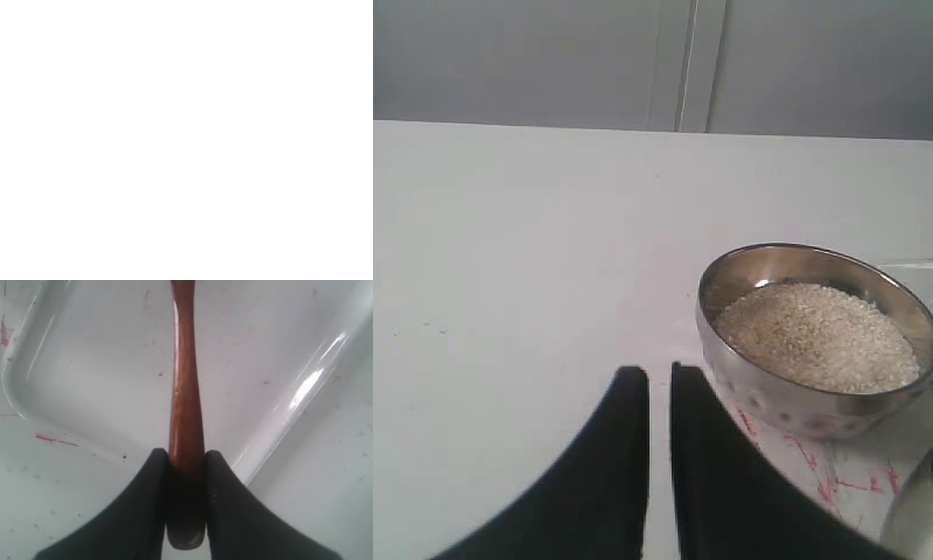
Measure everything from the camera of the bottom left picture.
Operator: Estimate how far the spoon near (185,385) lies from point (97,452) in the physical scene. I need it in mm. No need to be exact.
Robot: I'd say 144 mm.
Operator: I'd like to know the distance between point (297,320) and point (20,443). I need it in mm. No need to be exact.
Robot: That's roughly 231 mm.
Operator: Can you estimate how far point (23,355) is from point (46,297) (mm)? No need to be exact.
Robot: About 45 mm.
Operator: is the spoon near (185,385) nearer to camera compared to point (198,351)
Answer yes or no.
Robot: yes
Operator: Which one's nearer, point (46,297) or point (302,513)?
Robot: Point (46,297).
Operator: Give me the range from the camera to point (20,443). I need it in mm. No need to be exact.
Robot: About 226 mm.
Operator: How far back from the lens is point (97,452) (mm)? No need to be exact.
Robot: Roughly 231 mm.
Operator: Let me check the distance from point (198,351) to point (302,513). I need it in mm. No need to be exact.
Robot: Close to 168 mm.
